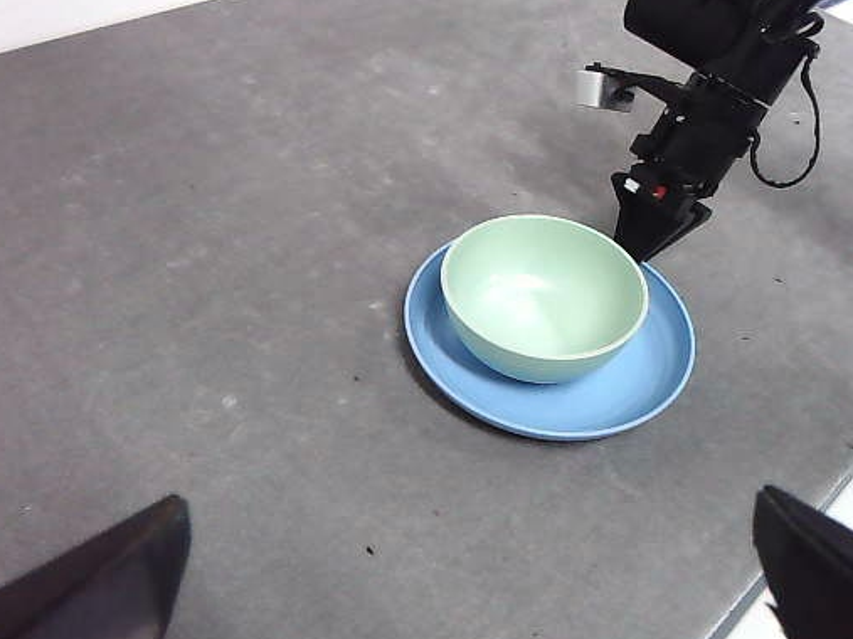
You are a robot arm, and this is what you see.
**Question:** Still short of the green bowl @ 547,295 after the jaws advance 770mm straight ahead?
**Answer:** no

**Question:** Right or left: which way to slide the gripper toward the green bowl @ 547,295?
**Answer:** right

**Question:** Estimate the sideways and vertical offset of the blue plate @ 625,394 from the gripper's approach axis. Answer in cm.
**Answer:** 9.7 to the right and 14.6 down

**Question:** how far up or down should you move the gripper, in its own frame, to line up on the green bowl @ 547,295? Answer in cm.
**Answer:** 10.1 down

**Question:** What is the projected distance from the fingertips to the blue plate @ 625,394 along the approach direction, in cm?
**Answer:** 35.1

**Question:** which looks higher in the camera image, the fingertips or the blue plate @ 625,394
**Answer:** the blue plate @ 625,394

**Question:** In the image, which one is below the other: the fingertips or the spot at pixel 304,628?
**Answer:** the spot at pixel 304,628

